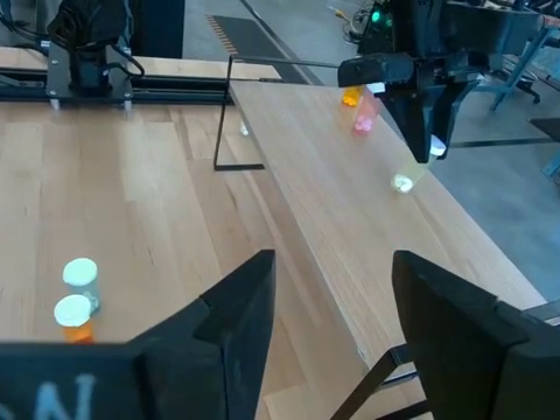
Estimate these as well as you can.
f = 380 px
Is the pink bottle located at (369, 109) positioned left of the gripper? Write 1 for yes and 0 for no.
0
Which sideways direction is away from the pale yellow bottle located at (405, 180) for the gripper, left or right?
left
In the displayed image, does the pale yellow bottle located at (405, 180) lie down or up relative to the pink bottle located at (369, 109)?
down
